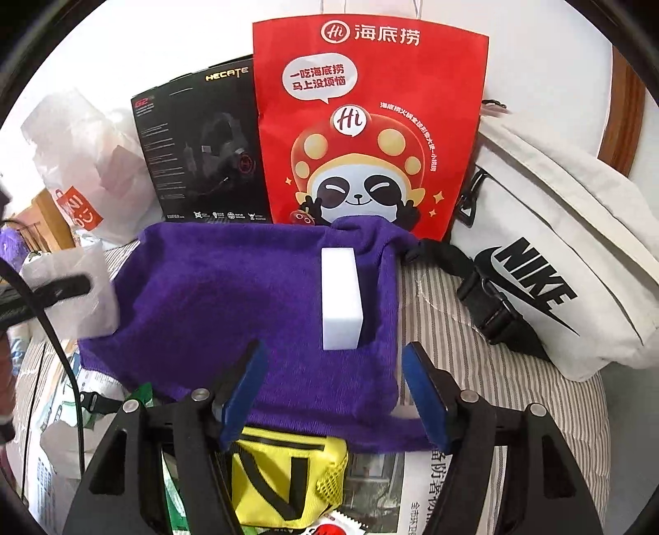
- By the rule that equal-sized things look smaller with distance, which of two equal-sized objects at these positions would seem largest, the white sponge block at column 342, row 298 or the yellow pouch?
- the yellow pouch
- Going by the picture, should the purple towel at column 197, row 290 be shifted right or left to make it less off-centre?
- right
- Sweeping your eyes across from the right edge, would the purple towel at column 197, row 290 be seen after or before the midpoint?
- after
